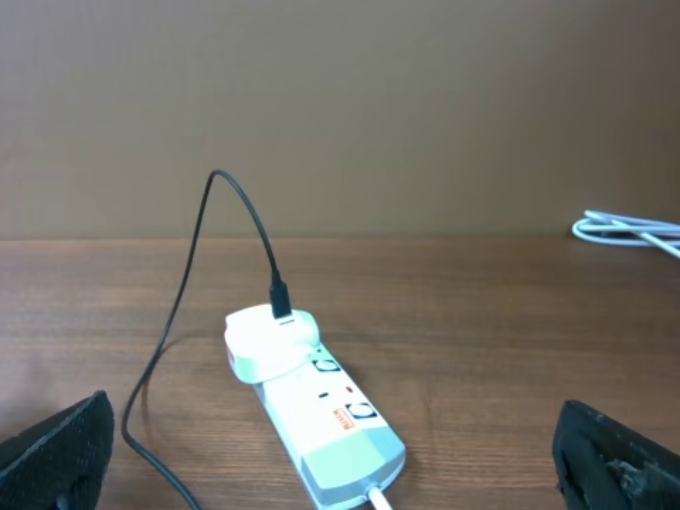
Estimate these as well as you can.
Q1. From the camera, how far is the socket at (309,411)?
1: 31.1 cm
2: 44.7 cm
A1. 1

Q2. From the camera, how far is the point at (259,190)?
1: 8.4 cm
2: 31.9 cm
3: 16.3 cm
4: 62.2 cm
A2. 4

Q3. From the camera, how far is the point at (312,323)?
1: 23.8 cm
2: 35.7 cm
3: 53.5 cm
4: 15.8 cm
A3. 2

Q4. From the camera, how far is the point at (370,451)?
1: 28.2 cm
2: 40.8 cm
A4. 1

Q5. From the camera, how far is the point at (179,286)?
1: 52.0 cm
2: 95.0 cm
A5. 1

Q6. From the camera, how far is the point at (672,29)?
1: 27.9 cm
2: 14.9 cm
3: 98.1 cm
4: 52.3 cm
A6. 4

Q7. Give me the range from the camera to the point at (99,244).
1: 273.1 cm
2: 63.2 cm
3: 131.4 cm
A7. 2

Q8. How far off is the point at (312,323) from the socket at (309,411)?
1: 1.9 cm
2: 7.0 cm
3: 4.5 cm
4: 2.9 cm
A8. 2

